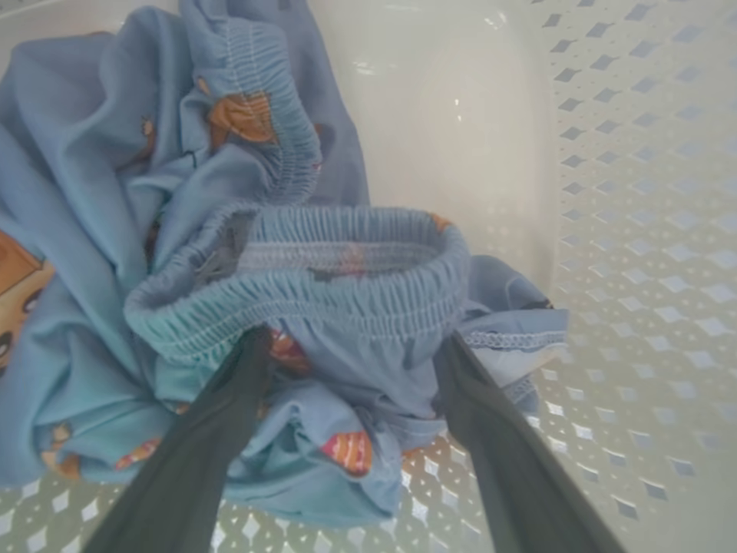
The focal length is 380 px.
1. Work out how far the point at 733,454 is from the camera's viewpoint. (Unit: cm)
11.0
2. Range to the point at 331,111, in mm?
156
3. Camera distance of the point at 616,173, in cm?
15.8
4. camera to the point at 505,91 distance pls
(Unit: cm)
17.8
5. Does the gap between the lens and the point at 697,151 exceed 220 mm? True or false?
False.
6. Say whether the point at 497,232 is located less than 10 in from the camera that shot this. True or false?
True.
